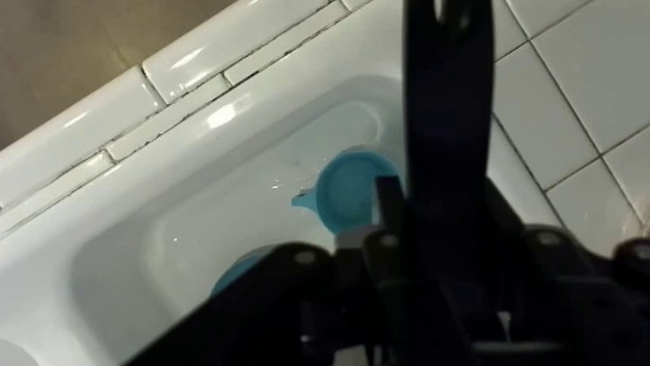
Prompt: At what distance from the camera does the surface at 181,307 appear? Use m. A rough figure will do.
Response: 0.68

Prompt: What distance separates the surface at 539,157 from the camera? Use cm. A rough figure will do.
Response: 48

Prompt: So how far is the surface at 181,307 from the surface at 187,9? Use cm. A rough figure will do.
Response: 92

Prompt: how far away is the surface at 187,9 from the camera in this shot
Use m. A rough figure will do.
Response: 1.39

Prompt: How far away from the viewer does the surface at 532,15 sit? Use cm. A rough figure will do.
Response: 46

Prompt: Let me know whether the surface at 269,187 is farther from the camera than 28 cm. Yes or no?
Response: yes

